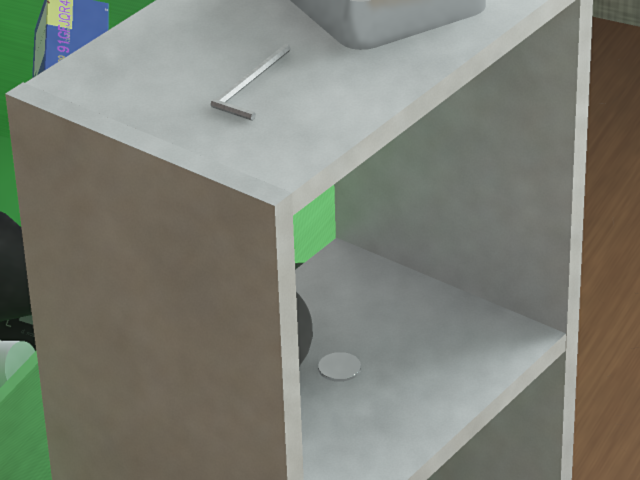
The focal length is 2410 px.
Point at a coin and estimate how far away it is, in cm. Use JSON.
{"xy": [339, 366], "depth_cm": 127.8}
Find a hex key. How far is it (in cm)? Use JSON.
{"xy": [244, 83], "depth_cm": 109.4}
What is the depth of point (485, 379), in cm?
126.9
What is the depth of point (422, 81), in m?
1.096
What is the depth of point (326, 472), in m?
1.212
